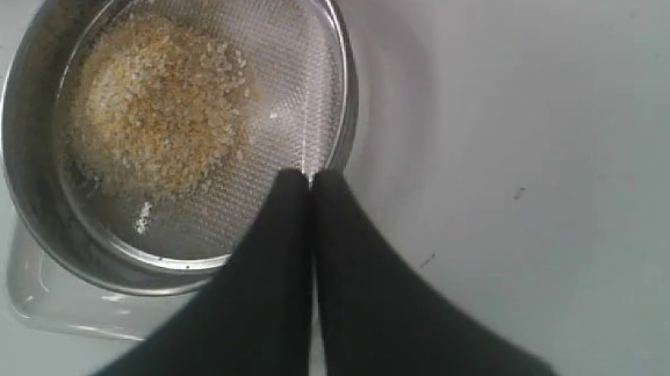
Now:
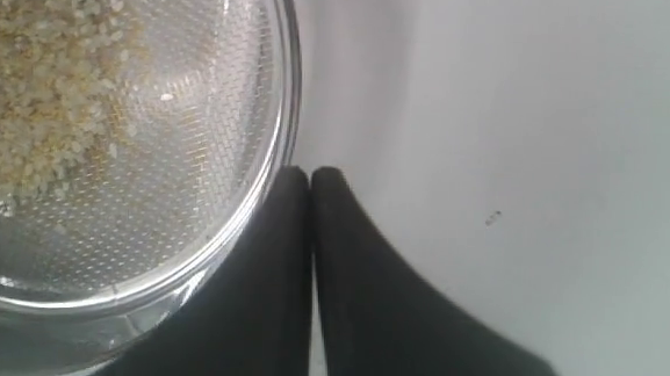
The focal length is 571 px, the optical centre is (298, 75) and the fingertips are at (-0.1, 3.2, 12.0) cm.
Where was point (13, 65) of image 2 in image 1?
[181, 97]
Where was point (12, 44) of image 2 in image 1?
[181, 86]
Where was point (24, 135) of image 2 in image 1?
[185, 145]
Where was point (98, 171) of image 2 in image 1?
[230, 170]
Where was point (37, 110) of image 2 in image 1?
[194, 129]
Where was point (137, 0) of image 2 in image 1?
[254, 66]
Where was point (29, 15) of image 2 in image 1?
[191, 70]
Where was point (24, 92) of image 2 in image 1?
[187, 115]
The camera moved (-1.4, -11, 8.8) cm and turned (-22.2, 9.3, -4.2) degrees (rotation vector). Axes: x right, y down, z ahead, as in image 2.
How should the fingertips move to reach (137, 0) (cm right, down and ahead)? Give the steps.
Match in image 1: (254, 66)
Lens distortion: small
Corrected for the turn = (254, 66) rotated by (22.2, -9.3, 4.2) degrees = (159, -180)
Disparity in y = -180 - 0 = -180 px
Pixels from centre = -180 - 75 = -255 px
Depth = (focal length * move down - pixels from centre * move ahead) / disparity = (571 * (-11) - (-255) * 8.8) / (-180) = (-6281 - (-2244)) / (-180) = -4037 / (-180) = 22.4 cm
Right of the camera = (x - centre x) * depth / focal length = (137 - 298) * 22.4 / 571 = -6.3 cm
Down from the camera = (y - centre y) * depth / focal length = (0 - 75) * 22.4 / 571 = -2.9 cm
Offset = (right, down, depth) - fingertips = (-6.3, -2.9, 22.4) - (-0.1, 3.2, 12.0) = (-6.2, -6.1, 10.4) cm
Between the fingers? no
